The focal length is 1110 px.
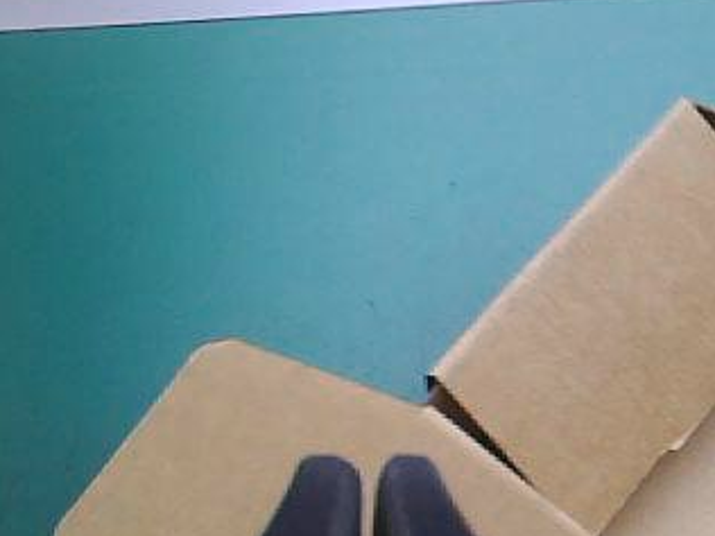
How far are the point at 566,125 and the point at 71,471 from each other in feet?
1.088

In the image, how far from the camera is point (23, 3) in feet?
5.975

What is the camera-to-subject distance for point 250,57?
70.0 centimetres

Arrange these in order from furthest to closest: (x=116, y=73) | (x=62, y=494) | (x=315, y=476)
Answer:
(x=116, y=73), (x=62, y=494), (x=315, y=476)

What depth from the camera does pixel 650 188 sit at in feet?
1.674

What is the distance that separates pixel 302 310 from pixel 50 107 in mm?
227

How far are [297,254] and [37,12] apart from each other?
135.1cm

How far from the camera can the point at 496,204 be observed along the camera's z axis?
620 millimetres

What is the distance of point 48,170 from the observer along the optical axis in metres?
0.669

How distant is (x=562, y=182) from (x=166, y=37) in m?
0.275

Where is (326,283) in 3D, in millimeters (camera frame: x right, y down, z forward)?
(-17, 9, 605)

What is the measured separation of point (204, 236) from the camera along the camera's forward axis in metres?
0.631

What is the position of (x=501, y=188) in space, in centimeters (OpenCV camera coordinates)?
(8.1, -4.4, 62.5)

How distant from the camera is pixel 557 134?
2.100ft

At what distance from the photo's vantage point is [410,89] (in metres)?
0.671

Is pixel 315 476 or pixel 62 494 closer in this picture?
pixel 315 476

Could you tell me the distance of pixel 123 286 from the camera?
61.9 centimetres

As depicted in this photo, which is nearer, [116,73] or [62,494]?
[62,494]

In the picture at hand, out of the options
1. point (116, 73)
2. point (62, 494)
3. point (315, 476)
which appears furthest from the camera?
point (116, 73)

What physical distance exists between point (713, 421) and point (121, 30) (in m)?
0.439

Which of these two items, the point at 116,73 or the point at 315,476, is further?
the point at 116,73

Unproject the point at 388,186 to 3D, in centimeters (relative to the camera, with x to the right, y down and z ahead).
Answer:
(1.7, -4.7, 63.5)
